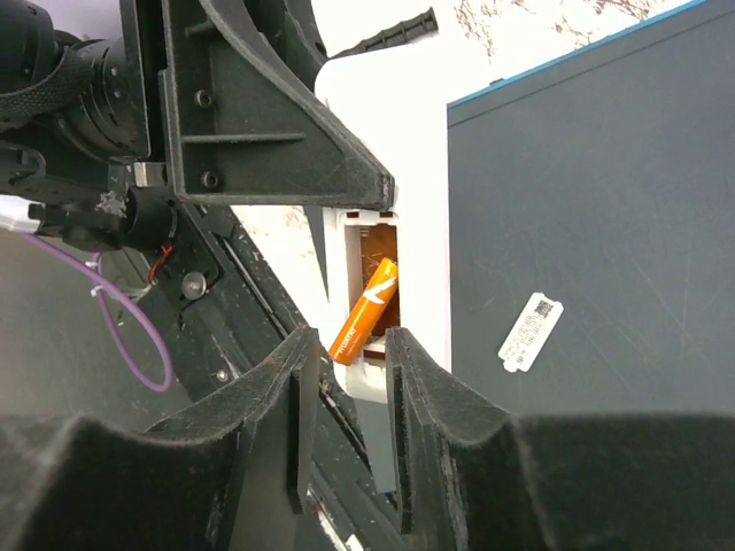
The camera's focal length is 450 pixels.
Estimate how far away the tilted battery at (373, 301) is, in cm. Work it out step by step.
Real span ≈ 4.3 cm
Edge pixels: (338, 362), (396, 263)
Span in the image = √((396 − 338)² + (362 − 263)²) = 115 px
Depth = focal length × real span / span in the image = 450 × 4.3 / 115 = 16.8 cm
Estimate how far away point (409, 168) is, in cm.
15.3
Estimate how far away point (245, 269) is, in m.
0.477
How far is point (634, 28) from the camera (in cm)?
33.5
